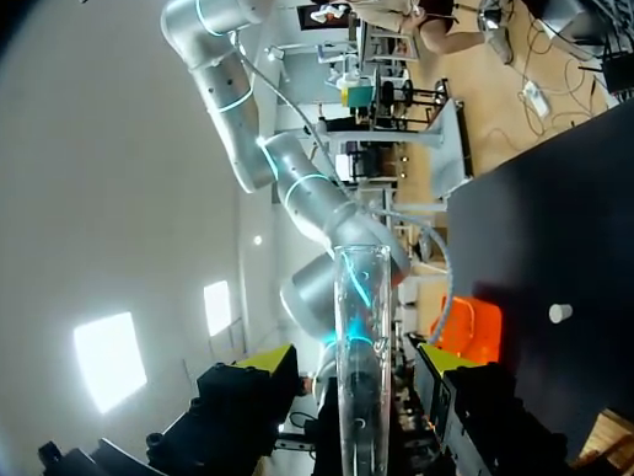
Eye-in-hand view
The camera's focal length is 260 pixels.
Tell me how far into the scene point <356, 172> sits, measured from the camera. Answer: 15.4 feet
I want to know how far point <477, 145> is from the camera. Answer: 5.3 feet
which one closer to camera, point <166, 68> or point <403, 185>? Answer: point <166, 68>
Would you say point <175, 257> lies more than 3.3 feet from where the camera is? Write 1 for yes and 0 for no. Answer: 1
How far back from the lens is point <442, 67>? Answer: 6.6 feet
Distance of point <372, 122> from the lens? Answer: 7.7 feet
